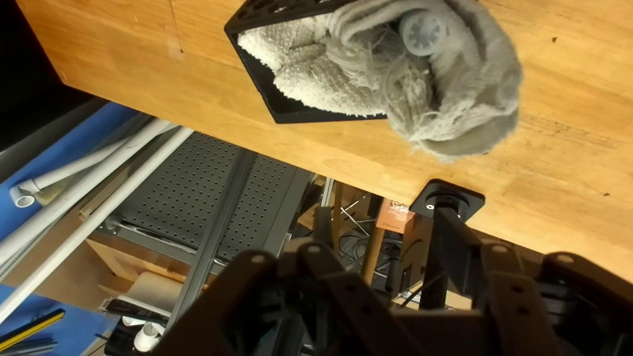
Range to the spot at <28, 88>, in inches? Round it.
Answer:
26 inches
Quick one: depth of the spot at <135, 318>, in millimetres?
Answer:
1017 millimetres
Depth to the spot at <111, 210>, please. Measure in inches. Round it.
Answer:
40 inches
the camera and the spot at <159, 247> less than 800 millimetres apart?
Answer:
no
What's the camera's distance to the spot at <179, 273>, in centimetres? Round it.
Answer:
103 centimetres
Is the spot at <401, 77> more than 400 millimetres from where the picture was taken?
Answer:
no
